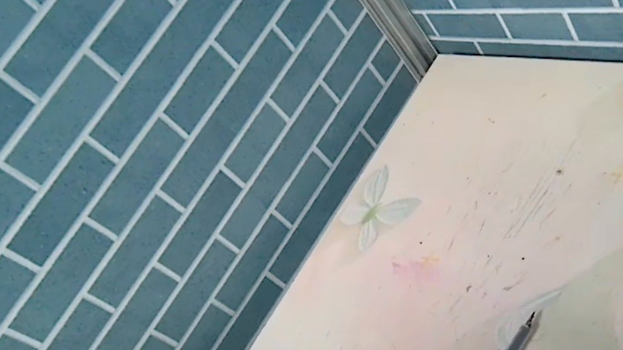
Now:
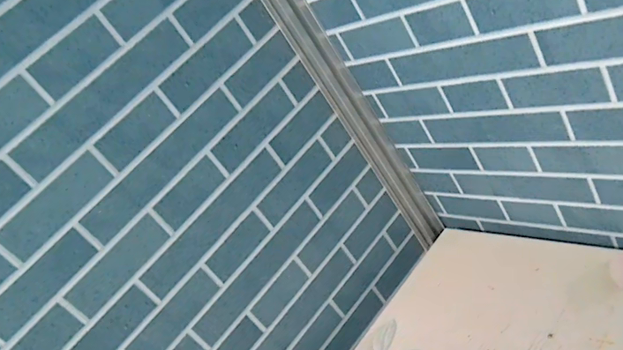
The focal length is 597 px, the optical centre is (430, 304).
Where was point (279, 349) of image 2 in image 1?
[262, 205]
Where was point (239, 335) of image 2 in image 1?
[215, 192]
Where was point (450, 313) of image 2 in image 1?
[446, 154]
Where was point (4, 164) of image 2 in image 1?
out of view
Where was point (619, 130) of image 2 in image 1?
out of view
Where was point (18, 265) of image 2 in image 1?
out of view
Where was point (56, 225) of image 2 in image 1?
out of view
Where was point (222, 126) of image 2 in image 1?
out of view
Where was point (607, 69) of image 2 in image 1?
out of view
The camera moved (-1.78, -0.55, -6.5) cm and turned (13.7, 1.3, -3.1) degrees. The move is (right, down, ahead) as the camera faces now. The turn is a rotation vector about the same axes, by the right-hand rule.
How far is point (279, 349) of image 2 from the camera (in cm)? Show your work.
Match in image 1: (262, 205)
Lens distortion: small, but non-square pixels can throw off triangulation
Depth ~ 79.7 cm
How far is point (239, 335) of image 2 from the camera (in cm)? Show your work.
Match in image 1: (215, 192)
Lens distortion: small, but non-square pixels can throw off triangulation
Depth ~ 75.5 cm
